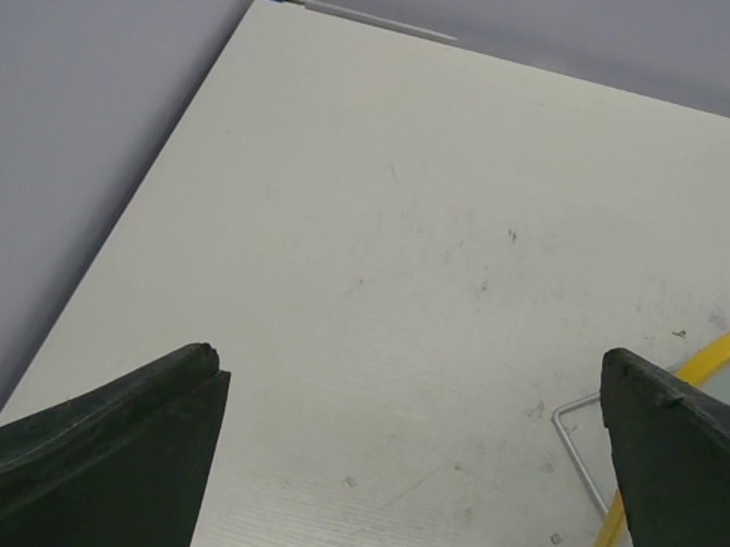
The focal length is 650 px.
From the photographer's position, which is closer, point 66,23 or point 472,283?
point 66,23

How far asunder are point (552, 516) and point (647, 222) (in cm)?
27.8

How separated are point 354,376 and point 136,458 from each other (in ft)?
1.15

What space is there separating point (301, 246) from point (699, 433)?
1.445 feet

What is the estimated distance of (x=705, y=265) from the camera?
0.52 metres

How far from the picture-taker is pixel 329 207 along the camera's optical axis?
0.54m

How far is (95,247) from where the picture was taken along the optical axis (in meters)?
0.53

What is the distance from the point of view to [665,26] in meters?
0.59

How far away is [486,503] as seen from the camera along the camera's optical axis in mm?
410

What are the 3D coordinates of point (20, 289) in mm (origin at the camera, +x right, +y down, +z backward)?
(-226, 11, -448)

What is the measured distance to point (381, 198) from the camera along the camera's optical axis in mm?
545

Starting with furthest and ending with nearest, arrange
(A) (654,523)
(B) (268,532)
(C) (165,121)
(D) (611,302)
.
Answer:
(C) (165,121), (D) (611,302), (B) (268,532), (A) (654,523)

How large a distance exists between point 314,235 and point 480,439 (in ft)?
0.68

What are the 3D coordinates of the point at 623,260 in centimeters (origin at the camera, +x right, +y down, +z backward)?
(21.8, -1.1, -52.2)

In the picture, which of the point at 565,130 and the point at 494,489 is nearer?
the point at 494,489

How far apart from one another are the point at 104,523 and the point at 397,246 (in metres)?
0.43

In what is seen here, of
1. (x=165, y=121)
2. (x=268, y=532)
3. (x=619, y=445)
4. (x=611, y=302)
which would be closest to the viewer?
(x=619, y=445)

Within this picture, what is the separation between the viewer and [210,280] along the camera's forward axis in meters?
0.49

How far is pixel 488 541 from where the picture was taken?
39.6 centimetres

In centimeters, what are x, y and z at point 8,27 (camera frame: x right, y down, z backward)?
(-19.6, -13.6, -37.7)

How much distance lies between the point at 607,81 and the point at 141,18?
0.45 m

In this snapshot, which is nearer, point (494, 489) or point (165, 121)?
point (494, 489)

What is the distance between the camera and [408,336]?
1.556 feet
